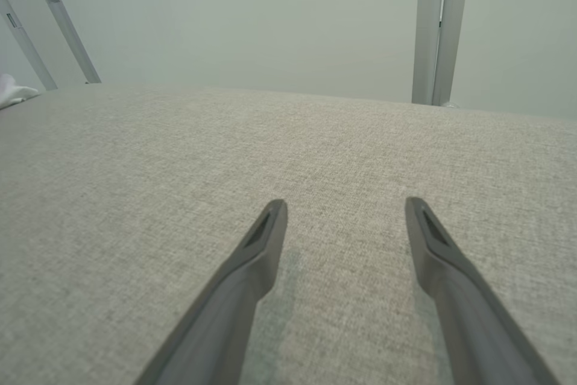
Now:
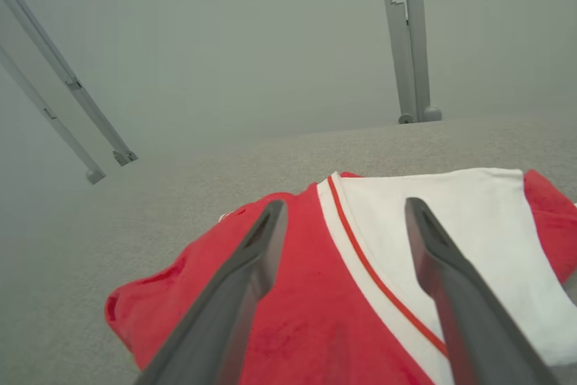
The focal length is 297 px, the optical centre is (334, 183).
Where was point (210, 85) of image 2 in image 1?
[195, 21]
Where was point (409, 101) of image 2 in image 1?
[427, 85]
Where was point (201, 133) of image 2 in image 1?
[179, 79]
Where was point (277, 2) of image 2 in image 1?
out of view
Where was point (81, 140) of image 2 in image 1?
[47, 60]
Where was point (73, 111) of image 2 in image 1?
[44, 25]
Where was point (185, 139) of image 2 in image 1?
[162, 82]
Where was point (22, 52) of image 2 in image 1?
out of view
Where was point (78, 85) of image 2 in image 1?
out of view
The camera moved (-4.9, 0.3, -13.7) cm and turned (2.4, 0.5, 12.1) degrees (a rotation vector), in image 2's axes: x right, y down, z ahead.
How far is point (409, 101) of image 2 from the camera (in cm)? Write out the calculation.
Same point in image 1: (427, 85)
Lens distortion: small
Corrected for the turn = (427, 85) rotated by (-2.4, -0.5, -12.1) degrees = (402, 82)
Parallax in y = 82 - 101 = -19 px
Pixels from centre = 82 - 183 = -101 px
Depth = (focal length · move down - pixels from centre · move ahead) / parallax = (297 · 0.3 - (-101) · (-13.7)) / (-19) = (89.1 - 1383.7) / (-19) = -1294.6 / (-19) = 68.1 cm
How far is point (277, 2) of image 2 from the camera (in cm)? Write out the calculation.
Same point in image 1: out of view, so can't triangulate
Depth ≈ 63.3 cm
